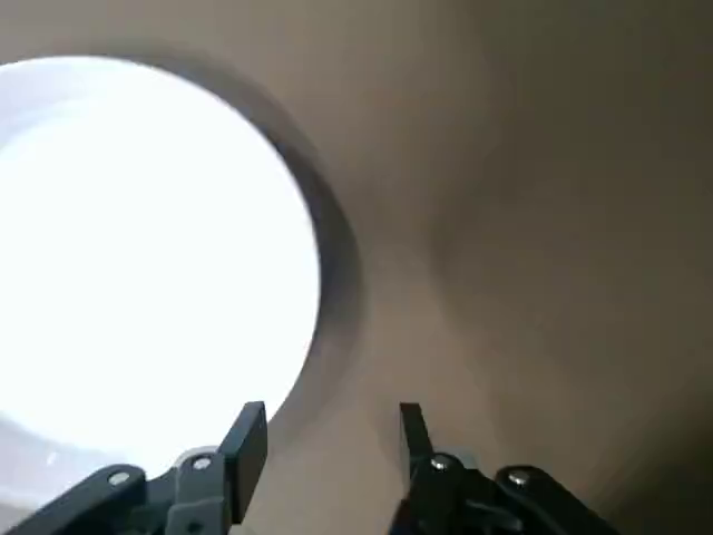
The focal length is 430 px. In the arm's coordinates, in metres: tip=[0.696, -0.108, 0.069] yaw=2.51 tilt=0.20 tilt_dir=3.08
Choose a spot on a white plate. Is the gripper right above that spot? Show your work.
White plate: at (156, 268)
Spot straight below the gripper: (321, 380)
Error right in the picture ≈ -0.074 m
Error up in the picture ≈ 0.056 m
Picture right, in the arm's axes = (cos(yaw), sin(yaw)) = (cos(2.51), sin(2.51)) = (-0.807, 0.590)
Picture up, in the arm's axes = (-sin(yaw), cos(yaw)) = (-0.590, -0.807)
Move = error right · picture right + error up · picture up = -0.074 · (-0.807, 0.590) + 0.056 · (-0.590, -0.807) = (0.027, -0.089) m
Goal = tip + move = (0.696, -0.108) + (0.027, -0.089) = (0.723, -0.197) m
Distance to move = √(0.027² + (-0.089)²) = 0.093 m
Lined up (within 0.02 m)? 0.093 ≥ 0.02, so no
